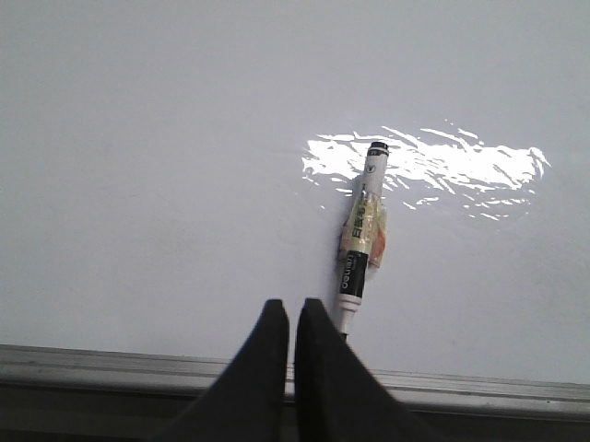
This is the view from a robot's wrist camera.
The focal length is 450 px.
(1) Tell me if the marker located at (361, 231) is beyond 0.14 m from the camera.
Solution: Yes.
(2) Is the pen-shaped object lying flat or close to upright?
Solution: close to upright
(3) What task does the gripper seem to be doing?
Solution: reaching for a marker
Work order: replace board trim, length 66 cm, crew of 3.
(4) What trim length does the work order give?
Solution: 66 cm
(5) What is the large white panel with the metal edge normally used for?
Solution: It is used for writing and drawing things that can be wiped off.
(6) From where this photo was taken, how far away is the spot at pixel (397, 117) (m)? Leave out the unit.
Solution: 0.364
